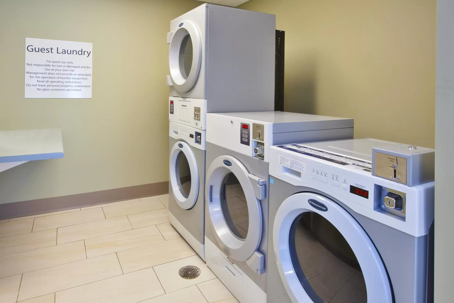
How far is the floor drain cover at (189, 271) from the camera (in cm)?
218.9
